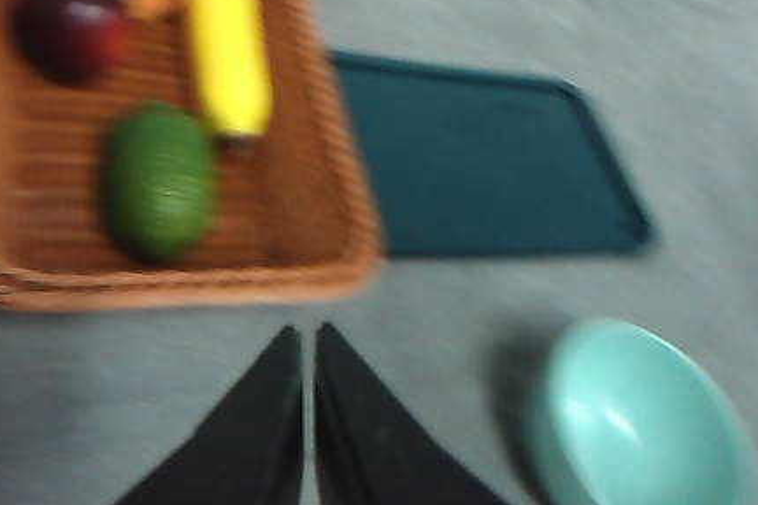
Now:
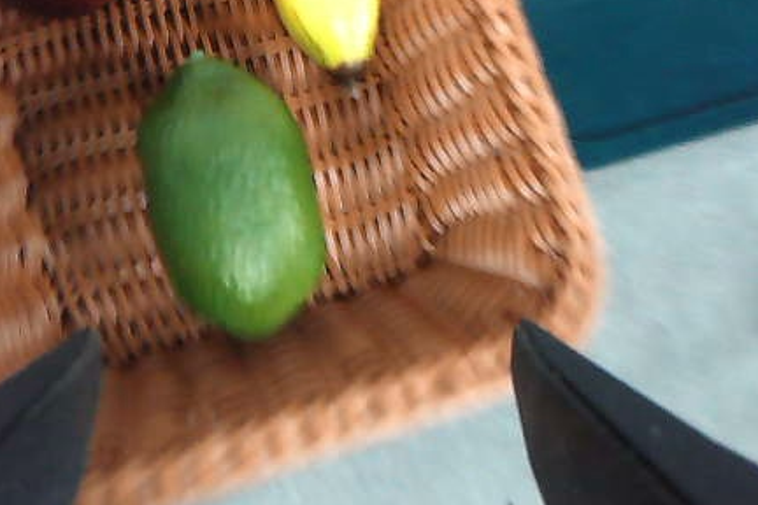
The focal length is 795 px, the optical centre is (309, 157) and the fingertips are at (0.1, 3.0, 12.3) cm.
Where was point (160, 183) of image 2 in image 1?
[119, 155]
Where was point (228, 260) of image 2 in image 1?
[152, 199]
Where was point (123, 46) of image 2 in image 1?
[98, 113]
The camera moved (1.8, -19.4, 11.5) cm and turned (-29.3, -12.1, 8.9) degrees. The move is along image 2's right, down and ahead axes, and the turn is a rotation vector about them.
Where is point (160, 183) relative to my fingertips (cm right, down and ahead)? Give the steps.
Same point in image 1: (119, 155)
Lens distortion: small
Without the rotation = (119, 155) rotated by (29.3, 12.1, -8.9) degrees = (247, -263)
Disparity in y = -263 − 183 = -446 px
Pixels from centre = -263 − 157 = -420 px
Depth = (focal length × move down − pixels from centre × move ahead) / disparity = (795 × (-19.4) − (-420) × 11.5) / (-446) = (-15423 − (-4830)) / (-446) = -10593 / (-446) = 23.8 cm
Right of the camera = (x − centre x) × depth / focal length = (160 − 309) × 23.8 / 795 = -4.5 cm
Down from the camera = (y − centre y) × depth / focal length = (183 − 157) × 23.8 / 795 = 0.8 cm
From the fingertips = (right, down, depth) − fingertips = (-4.5, 0.8, 23.8) − (0.1, 3.0, 12.3) = (-4.6, -2.2, 11.5) cm
Would closing now pinch that exact spot? no
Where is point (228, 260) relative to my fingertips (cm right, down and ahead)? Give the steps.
Same point in image 1: (152, 199)
Lens distortion: small
Without the rotation = (152, 199) rotated by (29.3, 12.1, -8.9) degrees = (292, -218)
Disparity in y = -218 − 260 = -478 px
Pixels from centre = -218 − 157 = -375 px
Depth = (focal length × move down − pixels from centre × move ahead) / disparity = (795 × (-19.4) − (-375) × 11.5) / (-478) = (-15423 − (-4312.5)) / (-478) = -11110.5 / (-478) = 23.2 cm
Right of the camera = (x − centre x) × depth / focal length = (228 − 309) × 23.2 / 795 = -2.4 cm
Down from the camera = (y − centre y) × depth / focal length = (260 − 157) × 23.2 / 795 = 3.0 cm
From the fingertips = (right, down, depth) − fingertips = (-2.4, 3.0, 23.2) − (0.1, 3.0, 12.3) = (-2.5, 0.0, 10.9) cm
Would closing now pinch that exact spot? no
